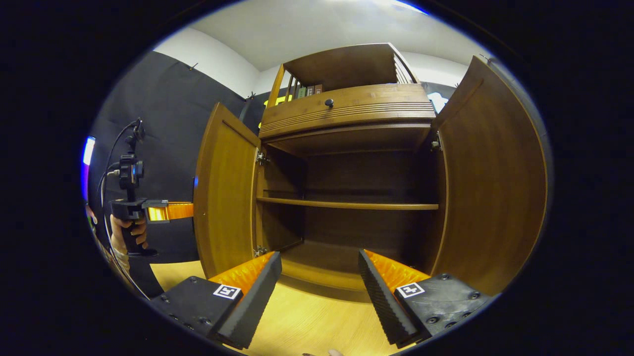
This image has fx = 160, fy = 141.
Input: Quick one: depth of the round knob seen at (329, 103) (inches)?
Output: 15.3 inches or so.
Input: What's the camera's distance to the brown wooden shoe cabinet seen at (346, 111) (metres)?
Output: 0.382 metres or so.
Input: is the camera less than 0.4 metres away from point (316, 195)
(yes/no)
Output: No
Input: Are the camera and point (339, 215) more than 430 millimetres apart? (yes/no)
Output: Yes
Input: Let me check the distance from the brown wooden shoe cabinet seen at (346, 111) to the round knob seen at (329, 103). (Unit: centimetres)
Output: It's about 5.8 centimetres.
